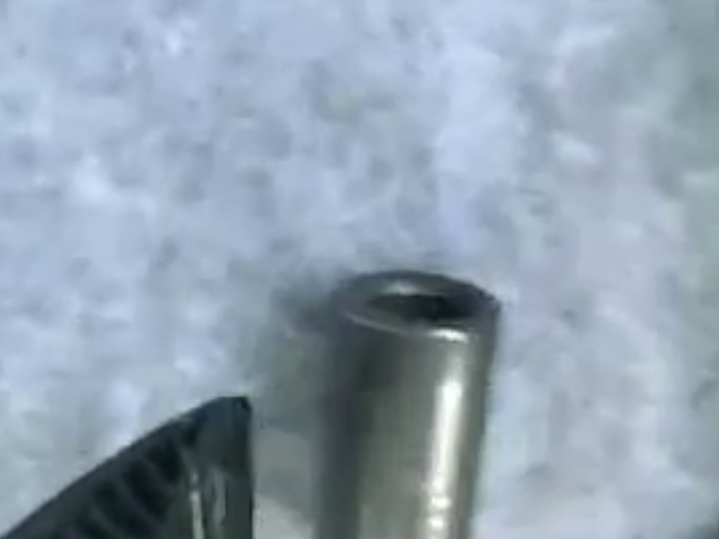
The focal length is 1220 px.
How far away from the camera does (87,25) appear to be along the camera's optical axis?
0.450 ft

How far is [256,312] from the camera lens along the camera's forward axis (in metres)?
0.150

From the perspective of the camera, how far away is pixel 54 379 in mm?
150

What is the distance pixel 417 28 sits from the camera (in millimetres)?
142

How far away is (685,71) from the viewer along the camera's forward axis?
0.480 feet

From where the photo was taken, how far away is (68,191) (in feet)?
0.469

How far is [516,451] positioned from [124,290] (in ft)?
0.176

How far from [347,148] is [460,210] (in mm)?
16

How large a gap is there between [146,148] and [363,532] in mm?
52

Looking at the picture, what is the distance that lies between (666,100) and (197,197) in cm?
5.8

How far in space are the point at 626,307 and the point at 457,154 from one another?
1.17 inches

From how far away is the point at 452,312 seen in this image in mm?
147

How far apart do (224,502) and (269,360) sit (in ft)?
0.113

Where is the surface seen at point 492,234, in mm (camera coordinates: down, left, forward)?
(-4, -16, 149)

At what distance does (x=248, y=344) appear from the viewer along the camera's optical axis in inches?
5.94

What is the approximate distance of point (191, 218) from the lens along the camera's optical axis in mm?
145

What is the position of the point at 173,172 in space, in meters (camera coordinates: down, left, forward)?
(-0.011, 0.022, 0.143)

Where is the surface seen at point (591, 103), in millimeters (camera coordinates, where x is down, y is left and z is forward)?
(-20, -28, 146)
